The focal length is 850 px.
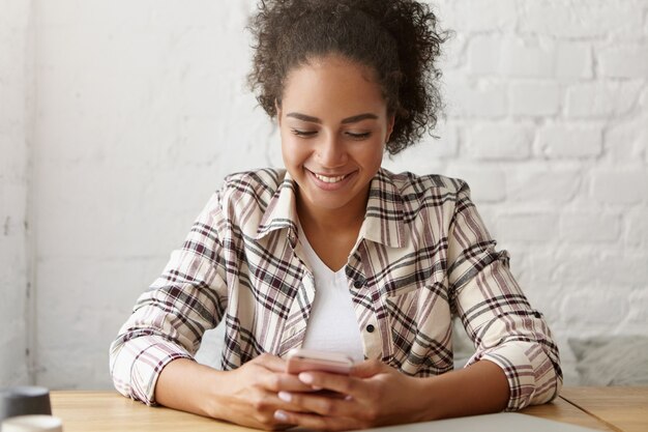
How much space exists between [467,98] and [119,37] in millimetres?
842

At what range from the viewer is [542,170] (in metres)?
2.05

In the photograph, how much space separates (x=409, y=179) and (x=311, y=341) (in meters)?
0.38

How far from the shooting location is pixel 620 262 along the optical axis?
6.79ft

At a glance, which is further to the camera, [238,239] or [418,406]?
[238,239]

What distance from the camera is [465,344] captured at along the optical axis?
76.9 inches

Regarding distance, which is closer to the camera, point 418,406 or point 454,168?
point 418,406

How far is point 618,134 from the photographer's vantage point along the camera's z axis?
205 centimetres

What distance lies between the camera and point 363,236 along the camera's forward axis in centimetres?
149

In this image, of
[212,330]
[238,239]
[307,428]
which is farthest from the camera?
[212,330]

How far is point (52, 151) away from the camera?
2.03 metres

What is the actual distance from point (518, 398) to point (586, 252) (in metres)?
0.91

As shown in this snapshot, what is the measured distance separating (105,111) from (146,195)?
0.22 metres

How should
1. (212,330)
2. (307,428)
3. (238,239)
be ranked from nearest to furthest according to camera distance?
(307,428) < (238,239) < (212,330)

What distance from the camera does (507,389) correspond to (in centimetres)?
123

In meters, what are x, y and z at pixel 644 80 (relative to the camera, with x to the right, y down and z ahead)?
(0.78, -0.33, 2.07)

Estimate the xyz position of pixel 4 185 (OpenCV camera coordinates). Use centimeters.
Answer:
(-71, -7, 189)

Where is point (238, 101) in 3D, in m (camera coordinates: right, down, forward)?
(-0.20, -0.28, 2.04)

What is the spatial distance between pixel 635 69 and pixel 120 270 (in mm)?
1332

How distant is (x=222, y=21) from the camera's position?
203cm

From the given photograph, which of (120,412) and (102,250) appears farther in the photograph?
(102,250)

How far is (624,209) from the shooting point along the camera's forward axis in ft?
6.76

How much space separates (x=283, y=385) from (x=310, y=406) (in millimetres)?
45
